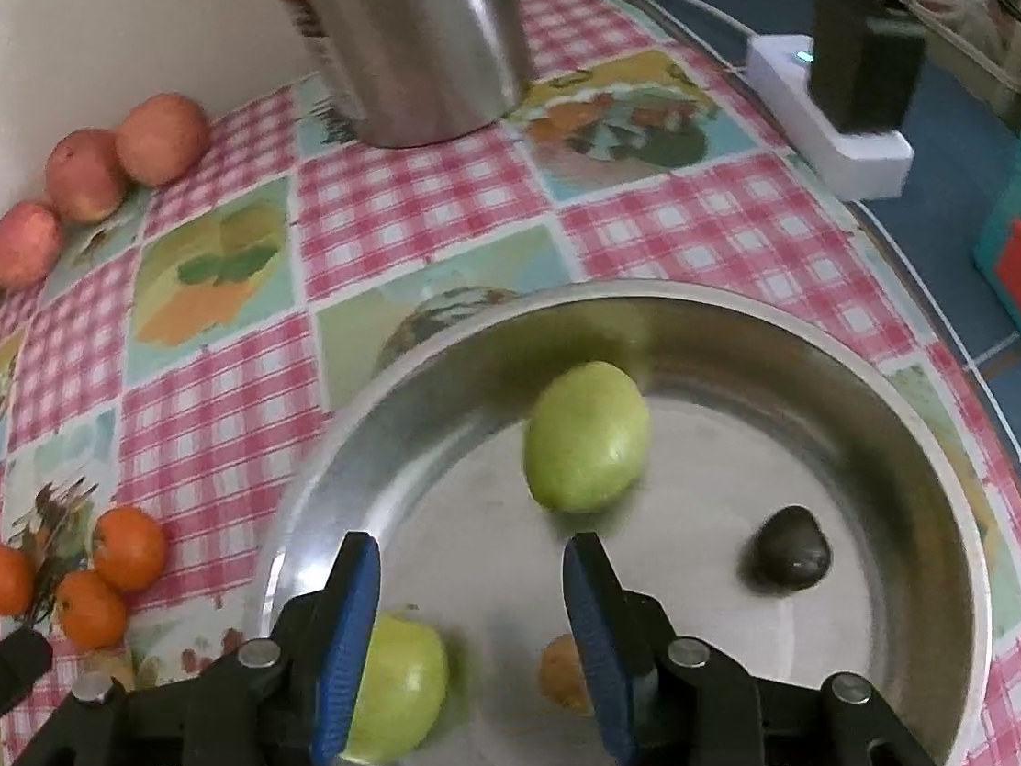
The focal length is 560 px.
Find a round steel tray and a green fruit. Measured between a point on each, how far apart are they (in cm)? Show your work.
Round steel tray: at (767, 416), depth: about 17.7 cm
Green fruit: at (588, 424), depth: about 17.0 cm
Gap across the image: about 6.8 cm
Depth gap = 17.7 - 17.0 = 0.7 cm
Distance = sqrt(gap across the image^2 + depth gap^2) = sqrt(6.8^2 + 0.7^2) = 6.8 cm
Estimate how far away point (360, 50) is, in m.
0.24
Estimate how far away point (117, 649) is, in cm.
20.6
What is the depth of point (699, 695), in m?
0.06
